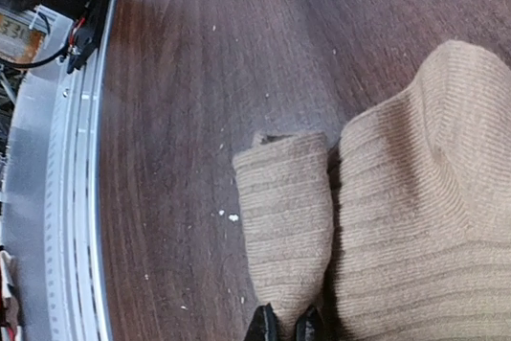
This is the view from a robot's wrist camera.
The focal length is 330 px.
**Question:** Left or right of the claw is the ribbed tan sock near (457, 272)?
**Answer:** right

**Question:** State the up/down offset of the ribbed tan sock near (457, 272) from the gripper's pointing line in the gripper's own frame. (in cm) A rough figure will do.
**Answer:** up: 3 cm

